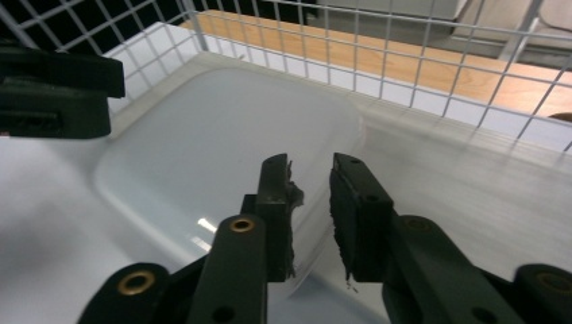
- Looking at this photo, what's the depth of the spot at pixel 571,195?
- 17.0 cm
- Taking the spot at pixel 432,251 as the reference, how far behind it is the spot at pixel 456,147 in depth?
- 14.2 cm
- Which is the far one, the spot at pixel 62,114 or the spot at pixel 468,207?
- the spot at pixel 468,207
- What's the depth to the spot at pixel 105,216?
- 23.7 cm
